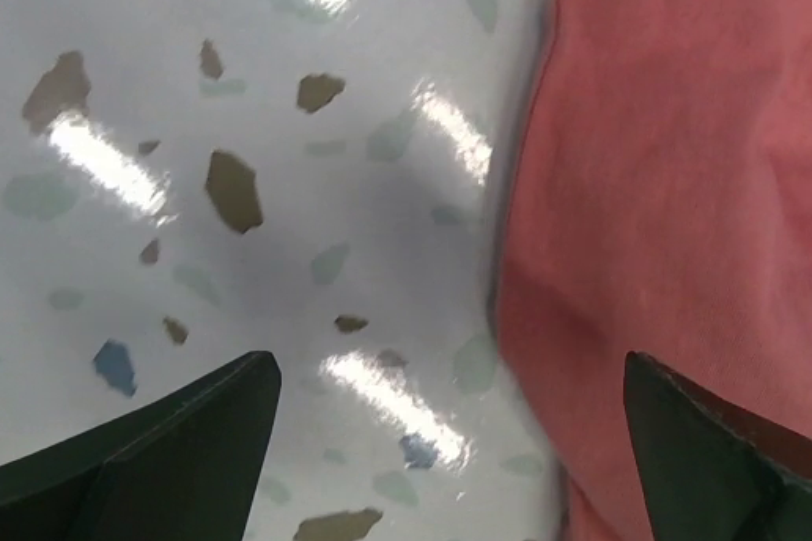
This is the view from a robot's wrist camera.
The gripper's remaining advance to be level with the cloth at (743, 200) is 40 millimeters.
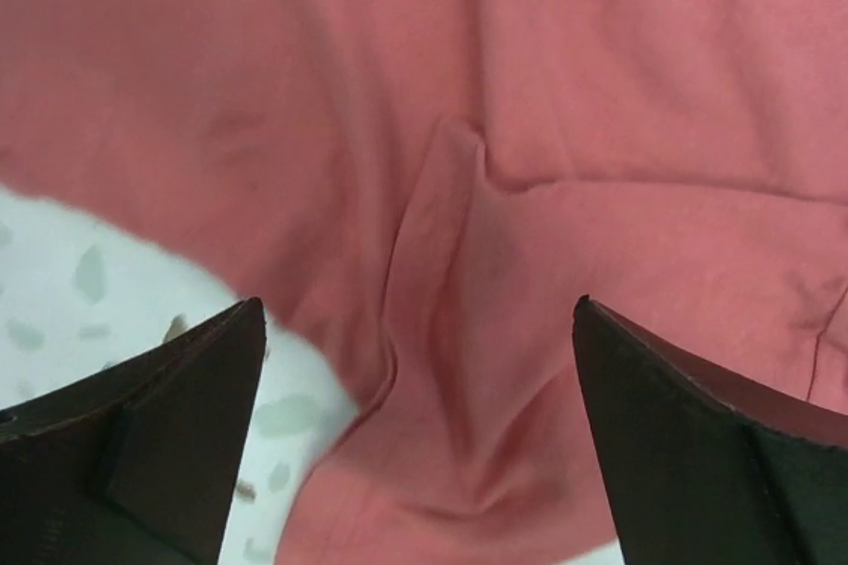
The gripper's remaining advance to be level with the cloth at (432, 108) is 71 millimeters.
